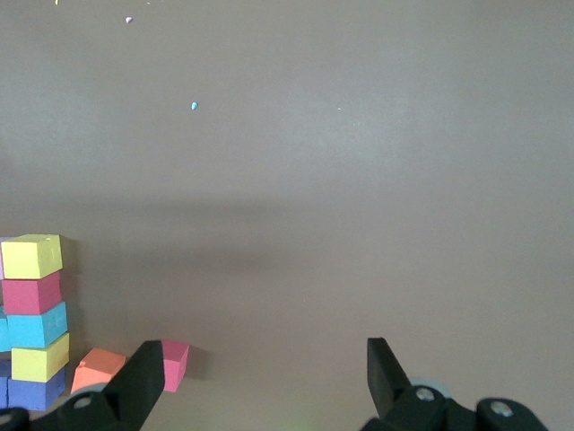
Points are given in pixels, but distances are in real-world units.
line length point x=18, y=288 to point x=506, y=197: 0.844 metres
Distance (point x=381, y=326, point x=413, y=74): 0.448 metres
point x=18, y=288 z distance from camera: 0.570 metres
